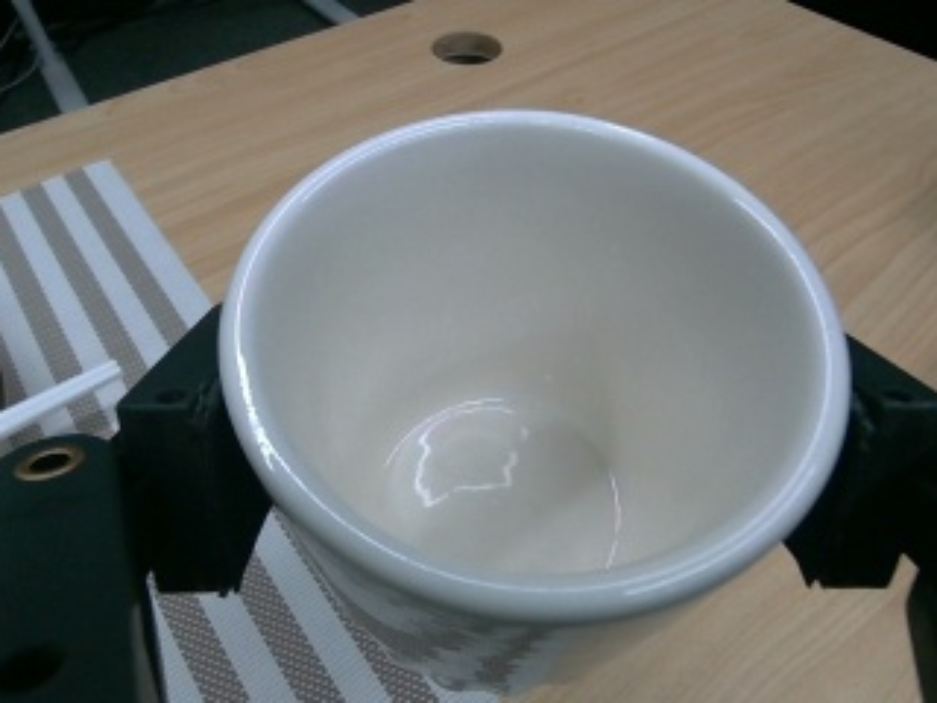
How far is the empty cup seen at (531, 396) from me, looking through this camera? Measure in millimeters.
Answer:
Approximately 129mm
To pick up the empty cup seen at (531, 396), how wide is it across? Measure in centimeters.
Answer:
Approximately 7.2cm
